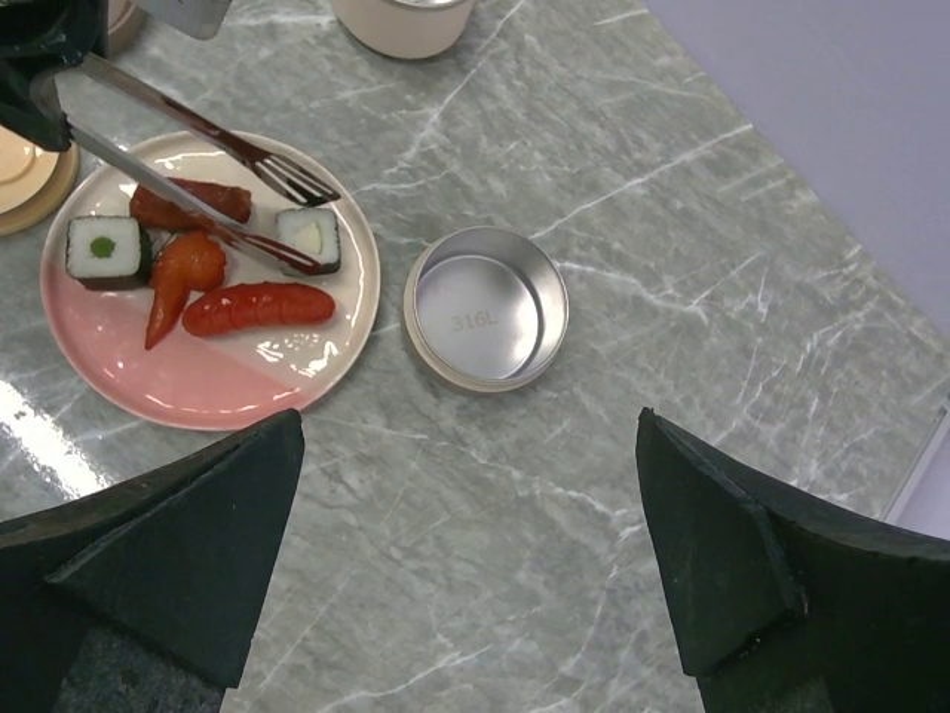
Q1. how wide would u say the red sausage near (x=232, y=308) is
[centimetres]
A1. 2.7 cm

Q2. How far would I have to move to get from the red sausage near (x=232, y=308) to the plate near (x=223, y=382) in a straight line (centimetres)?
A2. 5.1 cm

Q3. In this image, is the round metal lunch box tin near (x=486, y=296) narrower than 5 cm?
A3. nope

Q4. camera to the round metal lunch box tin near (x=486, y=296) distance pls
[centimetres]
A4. 44.7 cm

